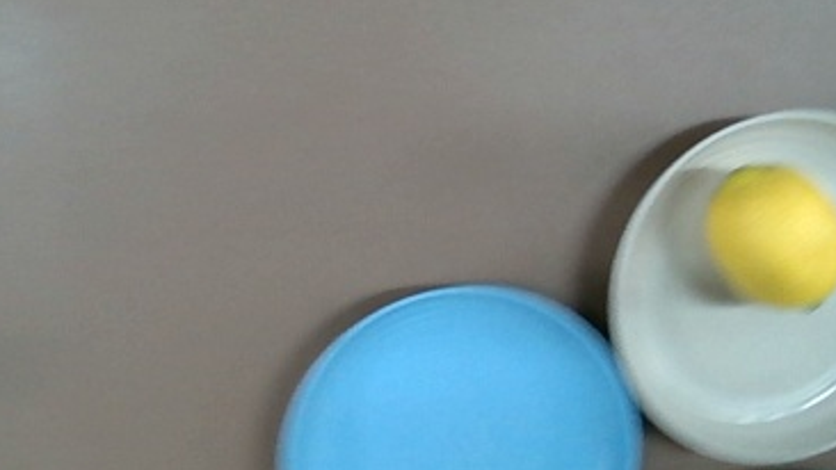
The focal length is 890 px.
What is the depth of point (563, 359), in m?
0.484
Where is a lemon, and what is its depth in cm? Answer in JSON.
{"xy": [780, 240], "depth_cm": 42.3}
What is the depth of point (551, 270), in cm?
49.7
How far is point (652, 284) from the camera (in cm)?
47.9
